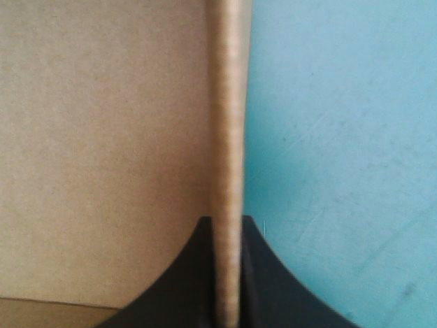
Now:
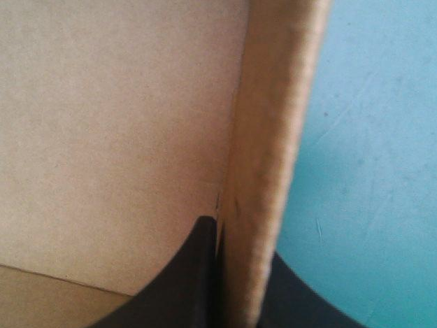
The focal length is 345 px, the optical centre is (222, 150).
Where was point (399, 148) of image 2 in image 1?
[334, 176]
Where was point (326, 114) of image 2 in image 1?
[284, 139]
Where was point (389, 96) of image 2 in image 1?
[332, 135]
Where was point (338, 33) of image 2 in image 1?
[302, 81]
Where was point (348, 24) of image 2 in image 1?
[311, 76]
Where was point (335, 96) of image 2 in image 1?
[294, 127]
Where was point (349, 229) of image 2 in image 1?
[287, 233]
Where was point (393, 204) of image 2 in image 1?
[323, 219]
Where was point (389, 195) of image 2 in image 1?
[321, 211]
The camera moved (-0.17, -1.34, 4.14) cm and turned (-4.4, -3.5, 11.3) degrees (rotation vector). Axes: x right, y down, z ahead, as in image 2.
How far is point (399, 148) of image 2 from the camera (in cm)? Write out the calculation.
Match in image 1: (334, 176)
Lens distortion: small
Corrected for the turn = (334, 176) rotated by (4.4, 3.5, -11.3) degrees = (358, 125)
Parallax in x = 358 - 399 = -41 px
Pixels from centre = 358 - 222 = 136 px
Depth = (focal length · move right - pixels from centre · move ahead) / parallax = (345 · (-0.17) - 136 · 4.14) / (-41) = (-58.65 - 563.04) / (-41) = -621.69 / (-41) = 15.2 cm
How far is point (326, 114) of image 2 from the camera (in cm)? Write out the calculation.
Match in image 1: (284, 139)
Lens distortion: small
Corrected for the turn = (284, 139) rotated by (4.4, 3.5, -11.3) degrees = (300, 98)
Parallax in x = 300 - 326 = -26 px
Pixels from centre = 300 - 222 = 78 px
Depth = (focal length · move right - pixels from centre · move ahead) / parallax = (345 · (-0.17) - 78 · 4.14) / (-26) = (-58.65 - 322.92) / (-26) = -381.57 / (-26) = 14.7 cm
